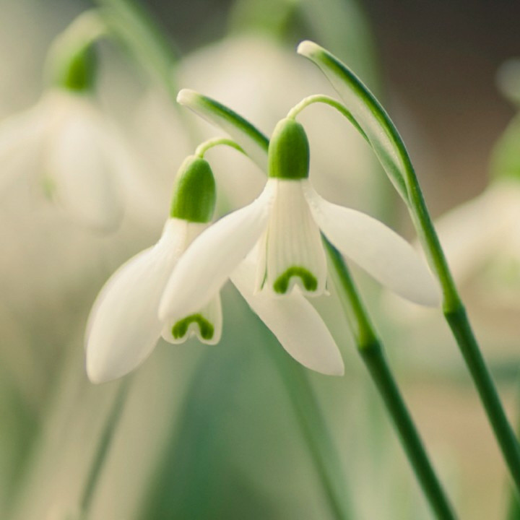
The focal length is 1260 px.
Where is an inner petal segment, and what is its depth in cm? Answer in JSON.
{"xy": [292, 244], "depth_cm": 11.0}
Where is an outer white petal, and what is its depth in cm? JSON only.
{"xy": [132, 308], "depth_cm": 11.0}
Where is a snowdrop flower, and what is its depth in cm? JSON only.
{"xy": [292, 242], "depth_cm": 11.0}
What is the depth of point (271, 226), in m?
0.111
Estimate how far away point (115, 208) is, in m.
0.154
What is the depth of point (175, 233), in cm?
11.6
